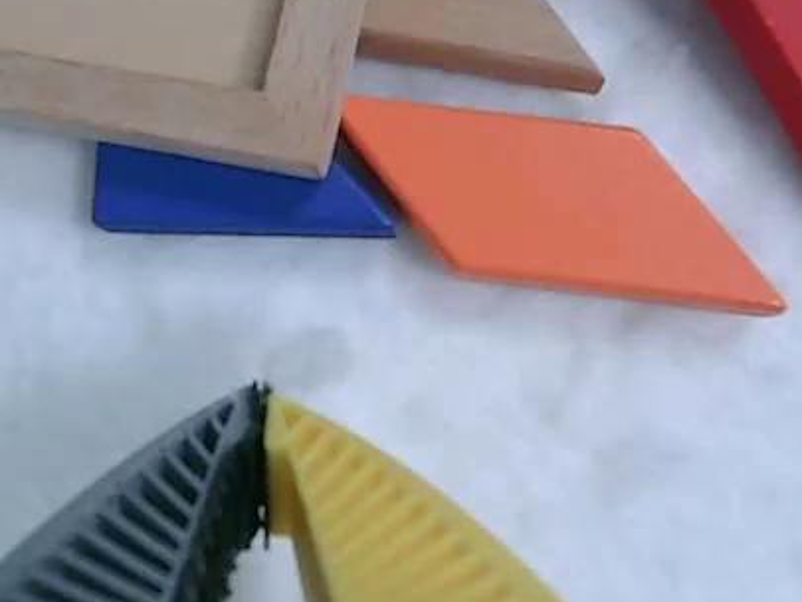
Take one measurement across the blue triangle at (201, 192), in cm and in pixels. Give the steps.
Real size ≈ 4.3 cm
Opposite edges: (96, 187), (377, 201)
Size in pixels = √((377 − 96)² + (201 − 187)²) = 281 px
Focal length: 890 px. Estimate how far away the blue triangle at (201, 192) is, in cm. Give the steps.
Distance = focal length × real size / size in pixels = 890 × 4.3 / 281 = 13.6 cm
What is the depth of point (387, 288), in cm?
14.0
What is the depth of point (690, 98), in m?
0.140
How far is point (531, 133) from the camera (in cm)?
13.3
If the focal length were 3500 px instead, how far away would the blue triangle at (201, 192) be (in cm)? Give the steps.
Distance = focal length × real size / size in pixels = 3500 × 4.3 / 281 = 53.6 cm
